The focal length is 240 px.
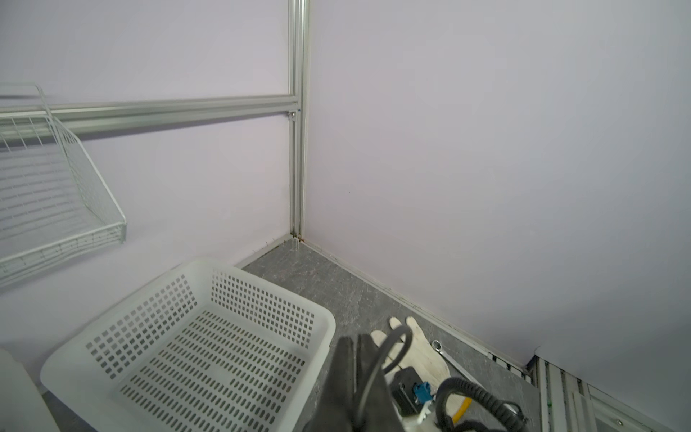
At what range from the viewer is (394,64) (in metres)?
0.51

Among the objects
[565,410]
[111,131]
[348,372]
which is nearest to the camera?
[348,372]

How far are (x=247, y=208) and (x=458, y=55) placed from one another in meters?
0.59

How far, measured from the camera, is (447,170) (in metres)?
0.53

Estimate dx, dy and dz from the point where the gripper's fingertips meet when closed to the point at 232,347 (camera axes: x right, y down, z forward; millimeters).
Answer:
(-230, 197, 382)

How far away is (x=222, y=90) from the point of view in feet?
1.62

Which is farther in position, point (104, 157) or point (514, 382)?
point (514, 382)

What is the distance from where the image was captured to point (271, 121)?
62.5 centimetres

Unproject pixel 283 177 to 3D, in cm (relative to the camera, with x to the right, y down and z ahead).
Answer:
(-20.0, -10.0, 73.4)

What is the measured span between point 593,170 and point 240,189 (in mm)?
721

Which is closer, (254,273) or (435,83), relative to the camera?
(435,83)

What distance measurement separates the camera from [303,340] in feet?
1.57

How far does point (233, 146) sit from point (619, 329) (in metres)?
0.86

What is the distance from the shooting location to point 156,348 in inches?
17.93

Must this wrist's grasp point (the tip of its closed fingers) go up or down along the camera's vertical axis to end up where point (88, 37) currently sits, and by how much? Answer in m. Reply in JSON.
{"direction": "up", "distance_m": 0.270}

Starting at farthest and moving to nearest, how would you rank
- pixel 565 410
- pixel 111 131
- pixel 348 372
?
pixel 565 410 > pixel 111 131 > pixel 348 372

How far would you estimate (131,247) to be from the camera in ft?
1.52

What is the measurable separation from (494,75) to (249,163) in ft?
1.83

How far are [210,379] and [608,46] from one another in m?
0.80

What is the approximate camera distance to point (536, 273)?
500 millimetres

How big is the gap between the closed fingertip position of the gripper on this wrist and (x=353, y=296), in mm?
555

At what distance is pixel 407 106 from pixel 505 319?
1.671 feet

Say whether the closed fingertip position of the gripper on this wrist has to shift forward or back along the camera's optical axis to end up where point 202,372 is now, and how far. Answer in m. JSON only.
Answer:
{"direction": "forward", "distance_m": 0.341}

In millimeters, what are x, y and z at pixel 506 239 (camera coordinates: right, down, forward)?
(327, 52, 508)

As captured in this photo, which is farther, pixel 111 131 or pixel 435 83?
pixel 435 83

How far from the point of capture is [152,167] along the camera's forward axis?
1.468ft

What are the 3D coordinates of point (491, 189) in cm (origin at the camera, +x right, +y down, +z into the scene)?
(28.7, -4.4, 49.3)
